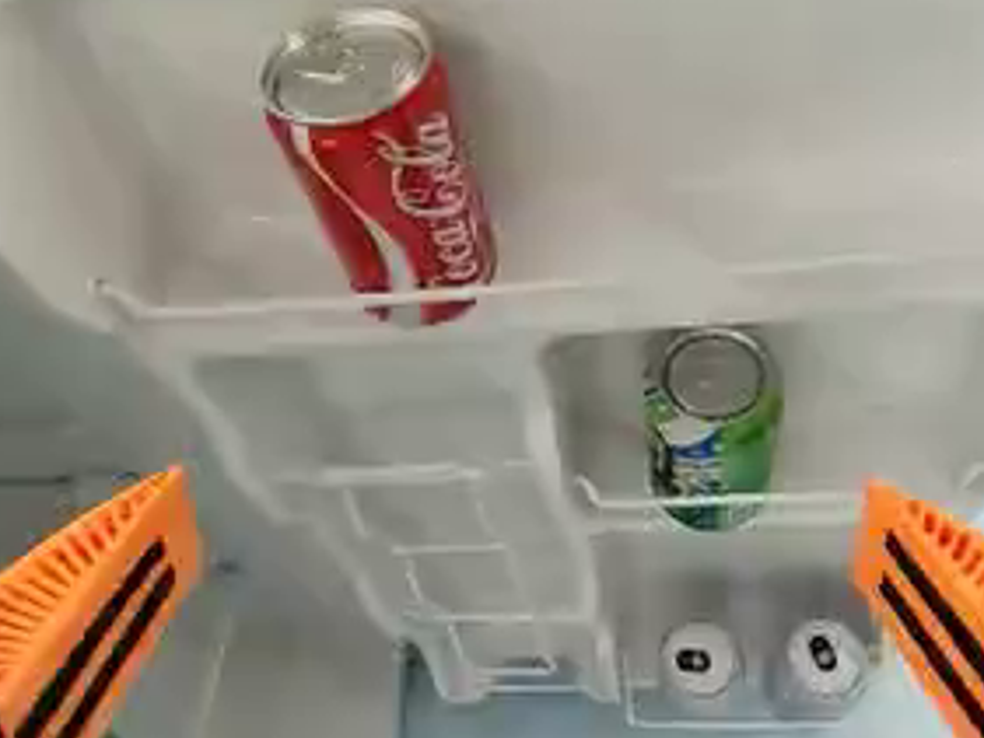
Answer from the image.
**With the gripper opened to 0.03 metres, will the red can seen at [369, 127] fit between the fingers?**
no

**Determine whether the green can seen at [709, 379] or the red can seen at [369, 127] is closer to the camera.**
the red can

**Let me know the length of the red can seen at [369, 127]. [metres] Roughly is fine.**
around 0.09 metres

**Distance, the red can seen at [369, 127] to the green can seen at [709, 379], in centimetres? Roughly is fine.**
around 21 centimetres

